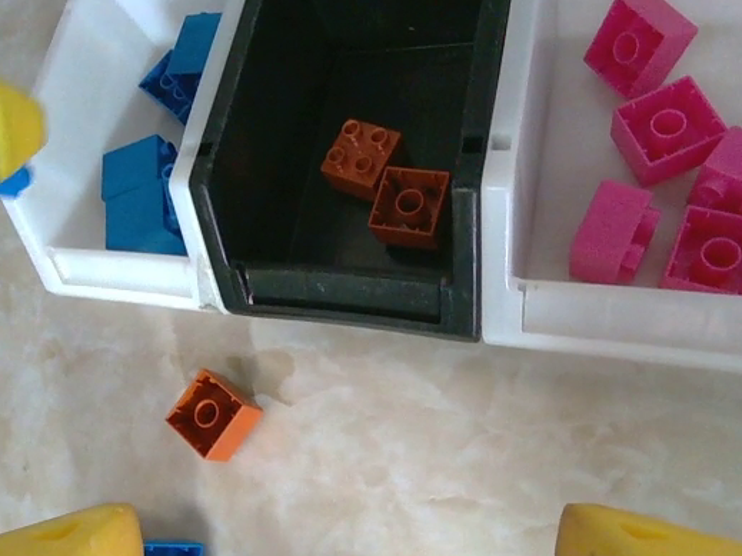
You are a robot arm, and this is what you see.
If I want a cropped picture showing the orange-brown lego at column 213, row 415 without the pink brick at column 642, row 39, should I cut from the right or left side?
right
Mirror the photo across its vertical centre line. From the orange-brown lego at column 213, row 415, which way is the pink brick at column 642, row 39 now, left or right?
left
If you scatter-plot the objects' pixel coordinates on matplotlib's default y-up axes without inverting them, which of the pink brick at column 642, row 39 or the orange-brown lego at column 213, row 415 is plotted higher?
the orange-brown lego
